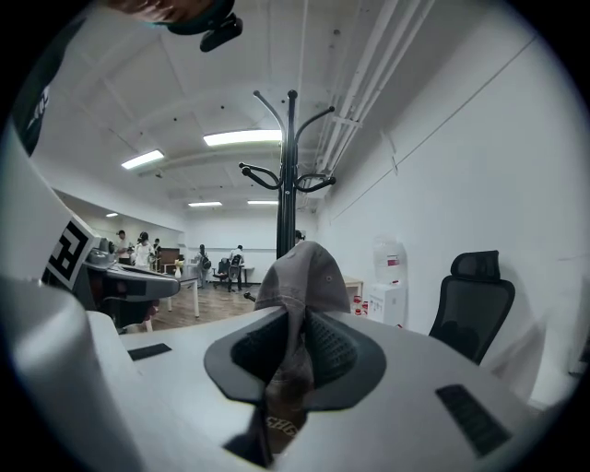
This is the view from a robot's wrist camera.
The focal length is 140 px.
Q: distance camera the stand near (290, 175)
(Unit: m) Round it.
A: Approx. 0.4 meters
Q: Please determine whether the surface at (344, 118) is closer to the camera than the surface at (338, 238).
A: Yes
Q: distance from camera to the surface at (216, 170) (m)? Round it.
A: Approx. 3.5 meters
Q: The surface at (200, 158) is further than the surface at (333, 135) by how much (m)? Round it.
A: Approx. 1.2 meters
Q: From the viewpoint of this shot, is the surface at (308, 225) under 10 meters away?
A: Yes
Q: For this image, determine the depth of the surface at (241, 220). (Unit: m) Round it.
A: Approx. 5.5 meters
